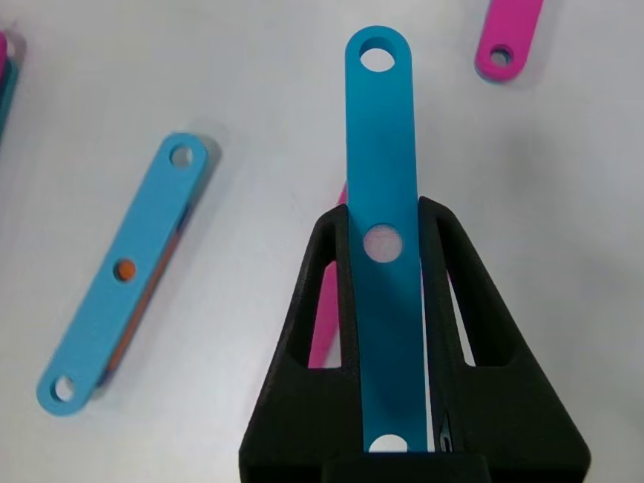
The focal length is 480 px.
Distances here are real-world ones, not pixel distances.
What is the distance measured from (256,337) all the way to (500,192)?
114 millimetres

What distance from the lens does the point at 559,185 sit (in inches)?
7.49

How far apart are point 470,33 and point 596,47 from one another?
52mm

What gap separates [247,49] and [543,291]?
160 mm

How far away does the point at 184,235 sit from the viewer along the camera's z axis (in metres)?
0.203

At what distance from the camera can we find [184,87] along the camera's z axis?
21.1 centimetres

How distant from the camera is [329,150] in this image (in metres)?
0.201

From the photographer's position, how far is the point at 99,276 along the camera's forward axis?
0.193 m

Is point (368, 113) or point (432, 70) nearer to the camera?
point (368, 113)

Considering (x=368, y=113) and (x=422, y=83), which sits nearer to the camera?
(x=368, y=113)

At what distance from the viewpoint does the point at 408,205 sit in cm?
12.7

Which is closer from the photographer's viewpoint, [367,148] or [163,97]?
[367,148]

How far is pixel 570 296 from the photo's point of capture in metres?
0.185

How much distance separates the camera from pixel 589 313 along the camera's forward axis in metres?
0.183

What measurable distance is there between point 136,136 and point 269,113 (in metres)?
0.059

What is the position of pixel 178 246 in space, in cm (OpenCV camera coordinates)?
(-5.9, 0.2, 20.3)

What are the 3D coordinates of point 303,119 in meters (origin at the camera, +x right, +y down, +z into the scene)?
(-0.007, -0.051, 0.204)

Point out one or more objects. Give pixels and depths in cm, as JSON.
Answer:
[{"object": "blue strip", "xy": [381, 151], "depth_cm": 12.9}]
